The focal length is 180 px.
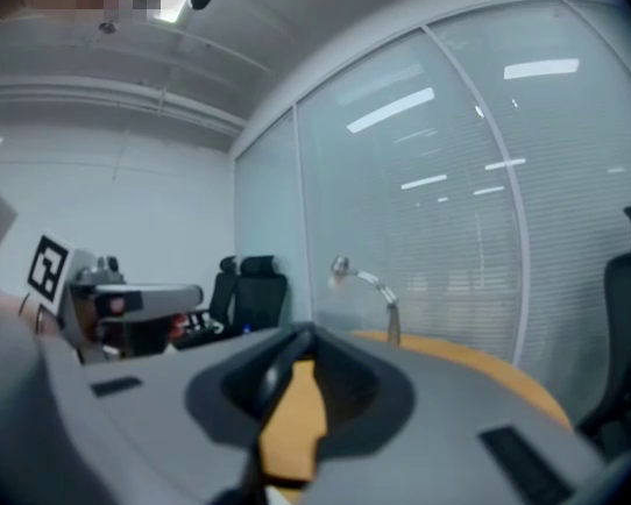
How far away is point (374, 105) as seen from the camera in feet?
2.52

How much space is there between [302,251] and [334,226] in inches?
12.11

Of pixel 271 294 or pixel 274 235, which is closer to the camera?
pixel 271 294

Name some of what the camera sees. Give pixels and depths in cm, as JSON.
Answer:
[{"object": "lamp", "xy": [344, 268], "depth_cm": 53.4}]

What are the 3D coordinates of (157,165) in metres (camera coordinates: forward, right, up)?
(1.393, -1.755, 0.963)

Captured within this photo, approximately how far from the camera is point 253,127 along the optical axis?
5.303 ft

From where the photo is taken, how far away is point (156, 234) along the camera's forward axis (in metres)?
1.40

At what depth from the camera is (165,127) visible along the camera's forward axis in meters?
1.42

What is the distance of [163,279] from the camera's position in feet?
4.66

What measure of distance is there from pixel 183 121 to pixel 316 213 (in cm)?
231.0

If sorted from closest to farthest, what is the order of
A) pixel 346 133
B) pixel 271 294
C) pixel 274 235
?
pixel 346 133 → pixel 271 294 → pixel 274 235

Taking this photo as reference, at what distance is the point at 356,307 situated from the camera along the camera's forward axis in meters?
0.91

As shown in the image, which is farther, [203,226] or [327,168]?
[203,226]

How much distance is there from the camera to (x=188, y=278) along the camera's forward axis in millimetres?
1601

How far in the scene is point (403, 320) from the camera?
746 millimetres

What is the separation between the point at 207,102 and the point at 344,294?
9.600 feet

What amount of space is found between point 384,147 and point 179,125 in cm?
248.1

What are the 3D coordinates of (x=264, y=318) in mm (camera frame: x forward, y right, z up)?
(1178, -355, -472)
